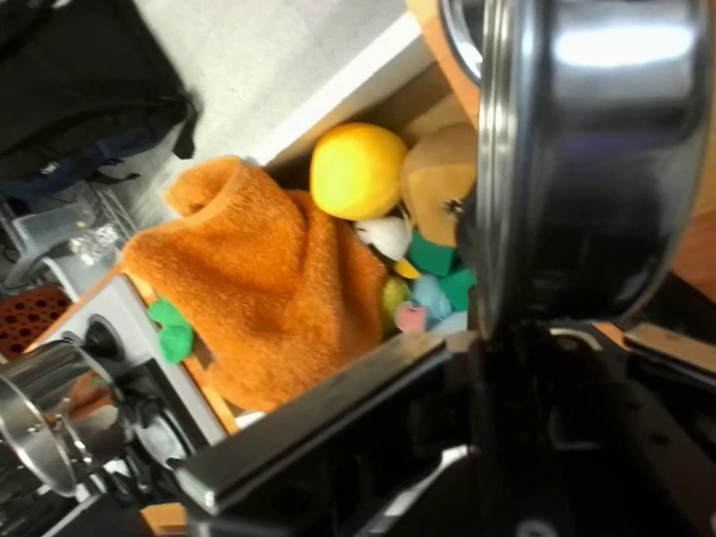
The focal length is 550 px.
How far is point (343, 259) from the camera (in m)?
0.371
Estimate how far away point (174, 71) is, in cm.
119.8
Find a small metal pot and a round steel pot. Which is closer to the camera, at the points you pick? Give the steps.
Small metal pot: pixel (49, 396), depth ~ 43.2 cm
Round steel pot: pixel (600, 66), depth ~ 8.3 cm
Compare the depths: 8.3 < 43.2
Closer to the camera: round steel pot
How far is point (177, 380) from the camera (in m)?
0.469
